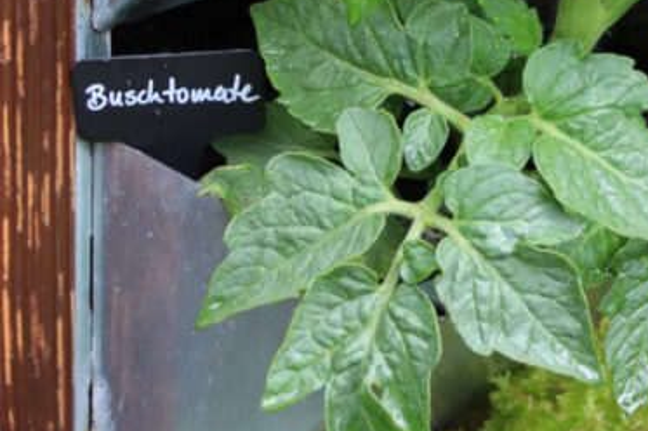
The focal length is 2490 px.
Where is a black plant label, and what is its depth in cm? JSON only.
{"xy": [169, 101], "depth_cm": 91.5}
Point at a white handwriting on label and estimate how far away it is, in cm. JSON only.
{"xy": [169, 94], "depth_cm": 91.5}
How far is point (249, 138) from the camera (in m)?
0.94
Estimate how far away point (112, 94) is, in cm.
90.7
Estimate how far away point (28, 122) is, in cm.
88.0
